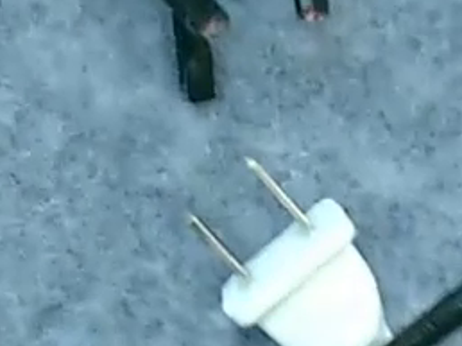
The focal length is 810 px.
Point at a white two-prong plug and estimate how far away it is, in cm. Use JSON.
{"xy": [308, 289], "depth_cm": 12.7}
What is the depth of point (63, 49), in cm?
12.6
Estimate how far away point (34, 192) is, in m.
0.135
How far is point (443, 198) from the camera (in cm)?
13.0
